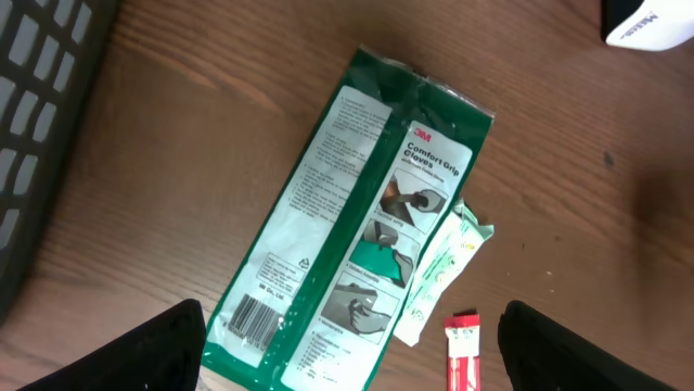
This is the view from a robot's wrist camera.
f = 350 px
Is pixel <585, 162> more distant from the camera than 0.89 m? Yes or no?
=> no
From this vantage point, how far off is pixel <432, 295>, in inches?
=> 11.6 in, roughly.
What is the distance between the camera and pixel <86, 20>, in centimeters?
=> It's 24.5 cm away.
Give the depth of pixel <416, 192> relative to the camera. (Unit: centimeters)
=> Its depth is about 29.0 cm.
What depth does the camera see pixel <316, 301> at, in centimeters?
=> Pixel <316, 301> sits about 27.8 cm away.
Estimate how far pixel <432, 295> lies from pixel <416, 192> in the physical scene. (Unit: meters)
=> I get 0.088 m.
